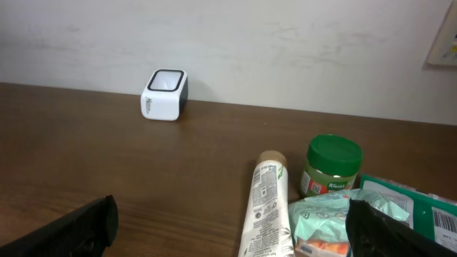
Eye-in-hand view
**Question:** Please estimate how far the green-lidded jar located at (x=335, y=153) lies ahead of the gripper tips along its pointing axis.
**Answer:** Approx. 182mm

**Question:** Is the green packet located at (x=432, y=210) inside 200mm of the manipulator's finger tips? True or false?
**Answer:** False

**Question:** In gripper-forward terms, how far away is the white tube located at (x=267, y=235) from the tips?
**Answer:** Approx. 99mm

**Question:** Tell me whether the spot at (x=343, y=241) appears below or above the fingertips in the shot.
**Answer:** Below

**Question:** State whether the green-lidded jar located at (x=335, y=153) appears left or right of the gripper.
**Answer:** Right

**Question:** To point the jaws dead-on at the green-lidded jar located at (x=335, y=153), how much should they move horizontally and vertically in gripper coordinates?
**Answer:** 138mm to the right / 81mm down

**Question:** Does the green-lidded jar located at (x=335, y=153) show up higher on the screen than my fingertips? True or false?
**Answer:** True

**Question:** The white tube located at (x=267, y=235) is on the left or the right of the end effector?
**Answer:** Right

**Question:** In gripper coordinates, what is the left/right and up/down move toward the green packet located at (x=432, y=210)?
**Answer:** 270mm to the right / 154mm down

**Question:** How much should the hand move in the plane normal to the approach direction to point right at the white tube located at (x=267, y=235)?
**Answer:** 42mm to the right / 130mm down

